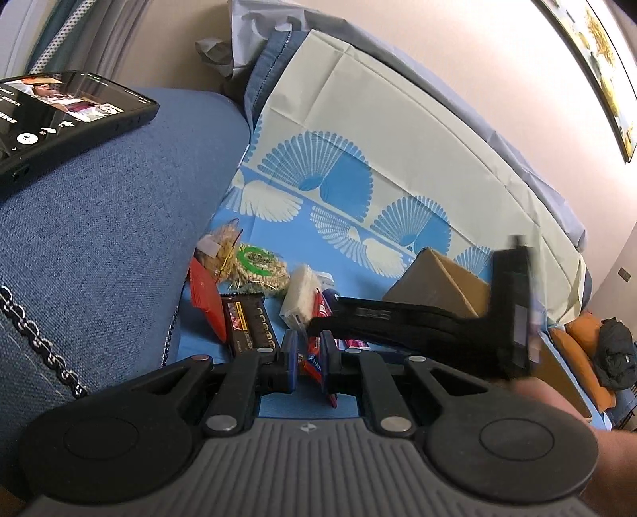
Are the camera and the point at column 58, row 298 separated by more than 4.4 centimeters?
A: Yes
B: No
A
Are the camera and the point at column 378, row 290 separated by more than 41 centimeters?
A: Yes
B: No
A
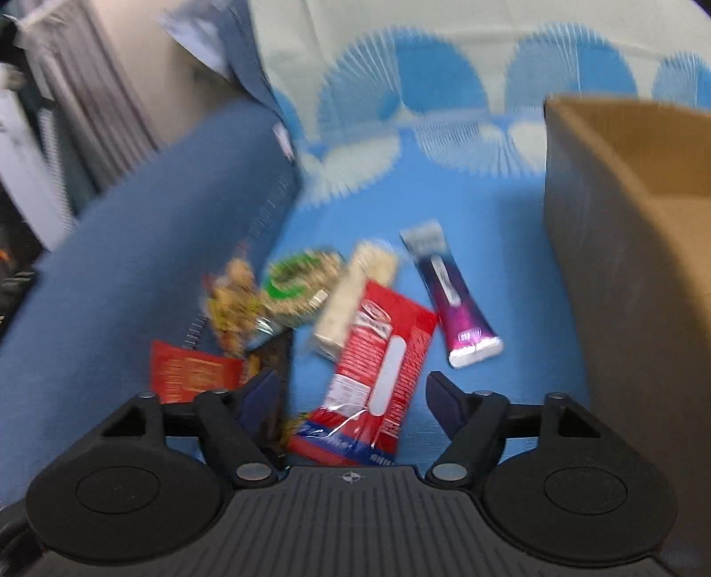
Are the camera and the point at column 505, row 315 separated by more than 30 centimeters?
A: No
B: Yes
A
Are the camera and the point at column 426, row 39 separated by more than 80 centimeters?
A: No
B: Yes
A
